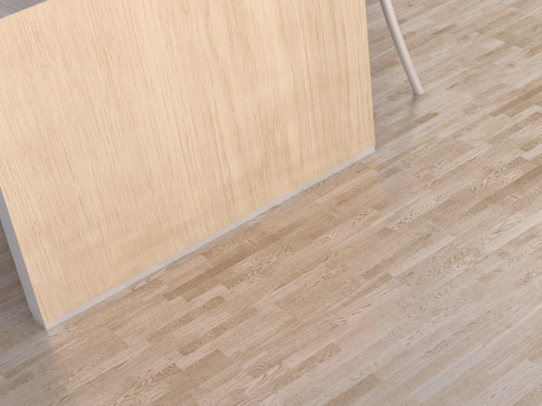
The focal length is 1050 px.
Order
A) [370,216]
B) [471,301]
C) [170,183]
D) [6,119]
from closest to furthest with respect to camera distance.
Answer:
[6,119] → [471,301] → [170,183] → [370,216]

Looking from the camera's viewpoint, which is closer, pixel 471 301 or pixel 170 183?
pixel 471 301

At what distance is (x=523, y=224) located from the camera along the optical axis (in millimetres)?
2448

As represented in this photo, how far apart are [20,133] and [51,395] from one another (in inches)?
21.4

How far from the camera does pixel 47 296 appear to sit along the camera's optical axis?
2293mm

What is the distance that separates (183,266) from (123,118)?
416 millimetres

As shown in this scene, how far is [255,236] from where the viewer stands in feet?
8.31

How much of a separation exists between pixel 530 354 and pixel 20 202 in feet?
3.55

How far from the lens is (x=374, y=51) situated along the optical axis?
10.8 ft

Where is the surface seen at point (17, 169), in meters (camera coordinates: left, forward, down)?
(0.52, 2.12, -0.07)

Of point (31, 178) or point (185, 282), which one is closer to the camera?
point (31, 178)

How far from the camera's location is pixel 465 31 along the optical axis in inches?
131

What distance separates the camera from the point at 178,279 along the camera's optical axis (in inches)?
95.6

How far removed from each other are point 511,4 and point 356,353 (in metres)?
1.72

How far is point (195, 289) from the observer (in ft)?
7.83

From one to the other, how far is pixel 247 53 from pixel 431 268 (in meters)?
0.64

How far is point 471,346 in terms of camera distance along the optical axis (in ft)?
6.98

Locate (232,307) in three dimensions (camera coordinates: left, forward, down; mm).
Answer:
(87, 2321, 233)

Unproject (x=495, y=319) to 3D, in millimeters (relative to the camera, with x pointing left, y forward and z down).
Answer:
(-468, 2187, 243)

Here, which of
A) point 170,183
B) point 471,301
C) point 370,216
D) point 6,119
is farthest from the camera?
point 370,216

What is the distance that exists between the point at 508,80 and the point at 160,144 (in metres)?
1.18

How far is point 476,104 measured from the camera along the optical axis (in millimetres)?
2934

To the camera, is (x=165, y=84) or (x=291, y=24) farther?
(x=291, y=24)
